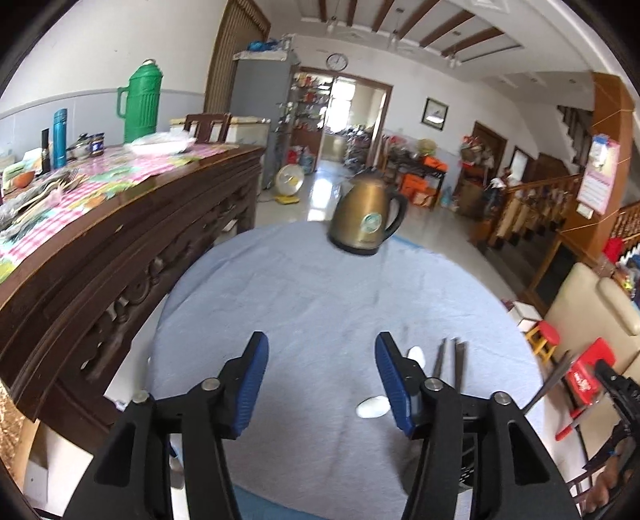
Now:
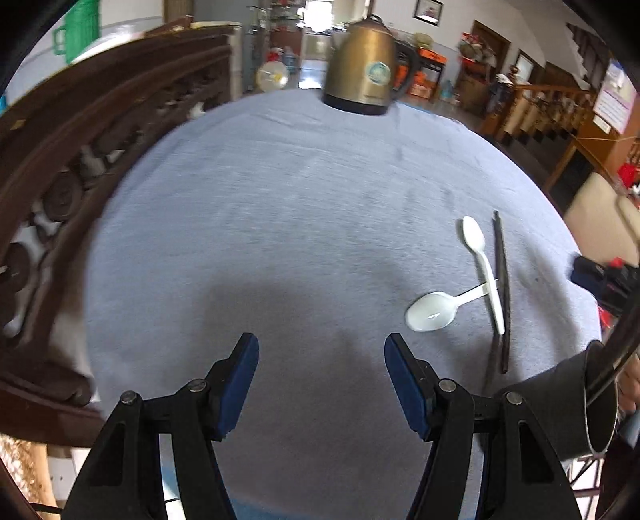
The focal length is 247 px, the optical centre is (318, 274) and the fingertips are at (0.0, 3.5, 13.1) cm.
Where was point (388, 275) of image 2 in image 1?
[350, 385]
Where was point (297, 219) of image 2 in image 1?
[299, 347]
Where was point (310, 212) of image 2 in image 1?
[308, 343]
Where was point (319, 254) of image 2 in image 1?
[310, 370]
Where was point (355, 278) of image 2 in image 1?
[329, 385]
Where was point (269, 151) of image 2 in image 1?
[284, 290]
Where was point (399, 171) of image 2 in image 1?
[372, 313]
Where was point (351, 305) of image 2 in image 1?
[324, 401]
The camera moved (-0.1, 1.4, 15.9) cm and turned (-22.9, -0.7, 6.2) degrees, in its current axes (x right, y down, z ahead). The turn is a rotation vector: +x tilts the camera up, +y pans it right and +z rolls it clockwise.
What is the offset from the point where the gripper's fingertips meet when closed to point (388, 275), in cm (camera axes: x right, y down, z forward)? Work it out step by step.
Match in image 1: (350, 385)
Lens distortion: too large to triangulate
Estimated depth: about 20.2 cm
Right of the camera: about 5.9 cm
Down from the camera: about 0.1 cm
From the fingertips = (right, down, depth) - fingertips = (5.9, 0.1, 20.2) - (0.0, 3.5, 13.1) = (5.9, -3.4, 7.1) cm
Between the fingers? no
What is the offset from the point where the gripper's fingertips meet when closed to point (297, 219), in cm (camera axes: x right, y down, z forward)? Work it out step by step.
Match in image 1: (299, 347)
Lens distortion: too large to triangulate
Estimated depth: about 22.5 cm
Right of the camera = (x - centre x) * depth / focal length = (297 - 318) * 22.5 / 247 = -1.9 cm
Down from the camera = (y - centre y) * depth / focal length = (219 - 274) * 22.5 / 247 = -5.0 cm
From the fingertips = (right, down, depth) - fingertips = (-1.9, -5.0, 22.5) - (0.0, 3.5, 13.1) = (-1.9, -8.5, 9.4) cm
Between the fingers? no
